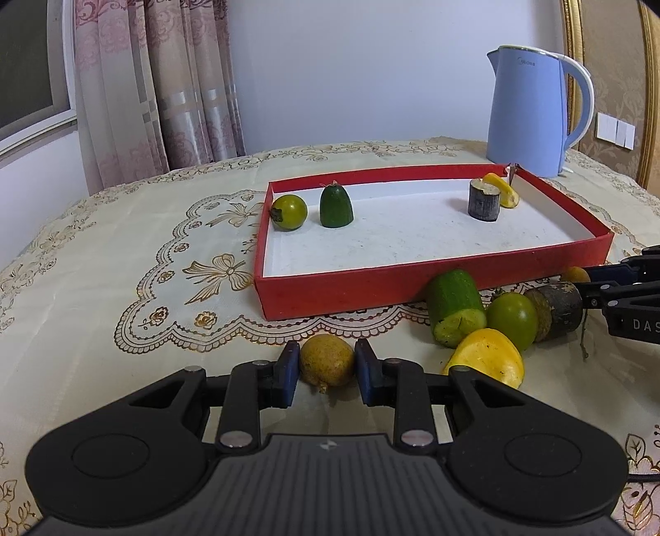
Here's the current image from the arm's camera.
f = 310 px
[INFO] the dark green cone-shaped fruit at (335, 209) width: 1.2 inches.
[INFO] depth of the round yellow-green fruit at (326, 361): 5.3 inches.
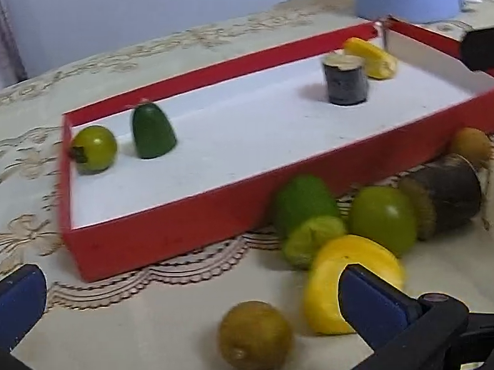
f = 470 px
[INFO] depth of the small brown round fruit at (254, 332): 6.5 inches.
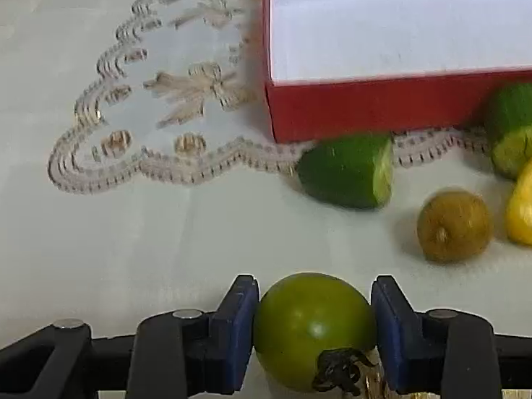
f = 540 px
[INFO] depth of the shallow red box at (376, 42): 13.7 inches.
